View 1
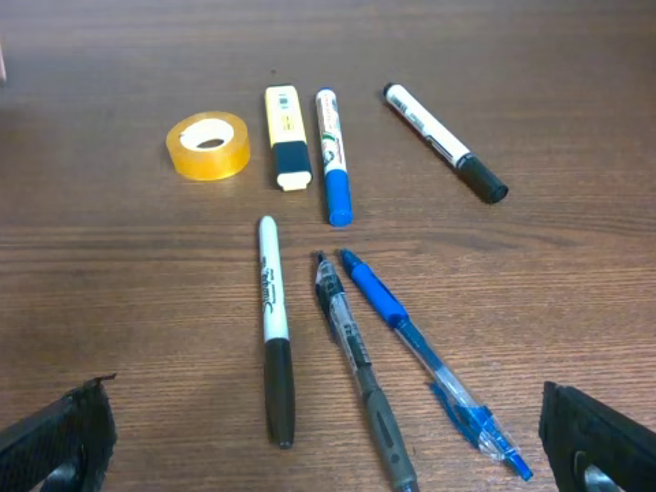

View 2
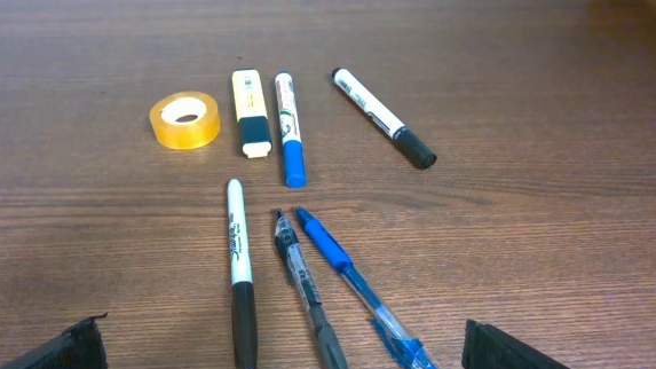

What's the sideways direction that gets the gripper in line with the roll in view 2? left
